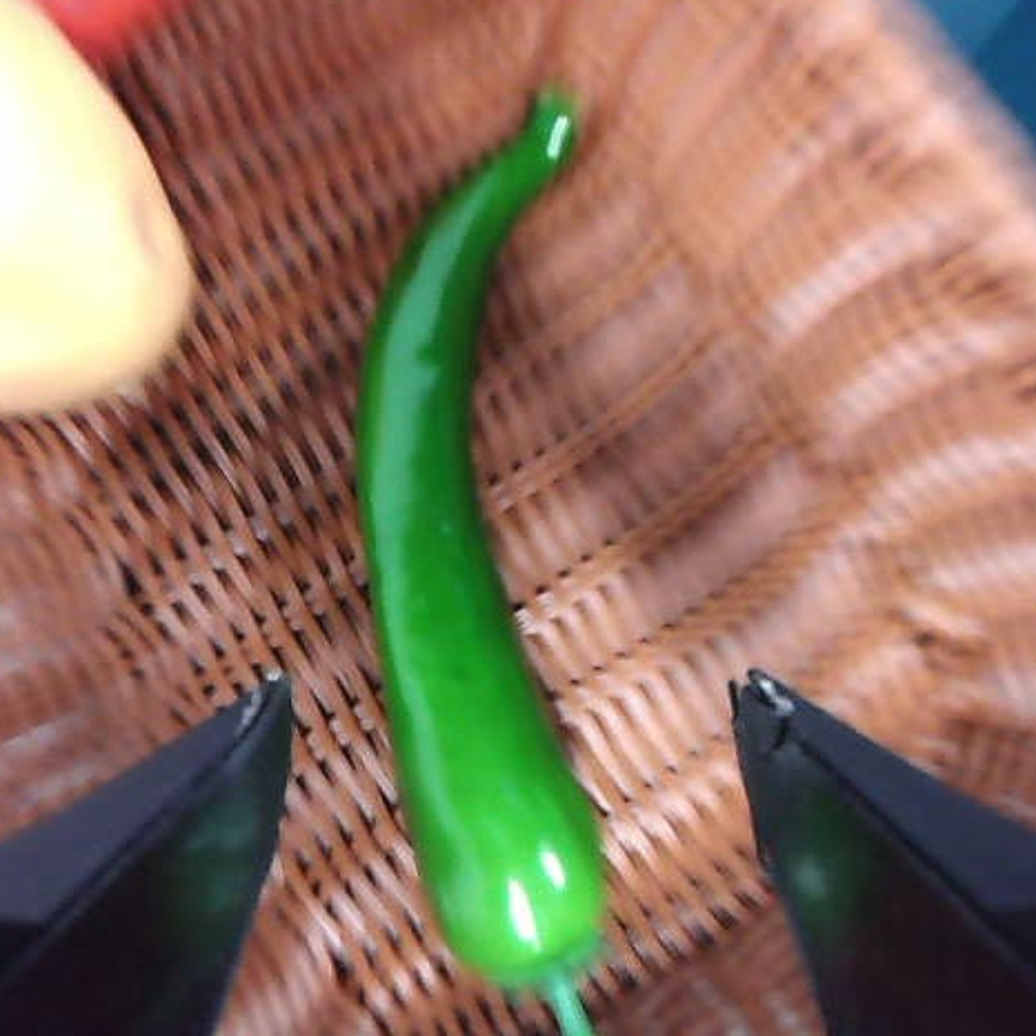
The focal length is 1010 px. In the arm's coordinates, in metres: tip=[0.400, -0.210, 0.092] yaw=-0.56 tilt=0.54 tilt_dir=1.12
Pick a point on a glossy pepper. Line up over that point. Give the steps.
Glossy pepper: at (496, 808)
Going straight down, the gripper lands at: (533, 702)
Error right in the image ≈ -0.006 m
Error up in the image ≈ -0.017 m
Image right, in the arm's axes = (cos(yaw), sin(yaw)) = (cos(-0.56), sin(-0.56)) = (0.847, -0.531)
Image up, in the arm's axes = (-sin(yaw), cos(yaw)) = (0.531, 0.847)
Move = error right × image right + error up × image up = -0.006 × (0.847, -0.531) + (-0.017) × (0.531, 0.847) = (-0.014, -0.011) m
Goal = tip + move = (0.400, -0.210) + (-0.014, -0.011) = (0.386, -0.221) m
Distance to move = √((-0.014)² + (-0.011)²) = 0.018 m
Lined up before the move (within 0.02 m)? 0.018 < 0.02, so yes
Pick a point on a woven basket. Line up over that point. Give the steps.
Woven basket: at (834, 419)
Going straight down, the gripper lands at: (533, 702)
Error right in the image ≈ 0.059 m
Error up in the image ≈ 0.053 m
Image right, in the arm's axes = (cos(yaw), sin(yaw)) = (cos(-0.56), sin(-0.56)) = (0.847, -0.531)
Image up, in the arm's axes = (-sin(yaw), cos(yaw)) = (0.531, 0.847)
Move = error right × image right + error up × image up = 0.059 × (0.847, -0.531) + 0.053 × (0.531, 0.847) = (0.078, 0.014) m
Goal = tip + move = (0.400, -0.210) + (0.078, 0.014) = (0.478, -0.196) m
Distance to move = √(0.078² + 0.014²) = 0.079 m
Lined up before the move (within 0.02 m)? 0.079 ≥ 0.02, so no
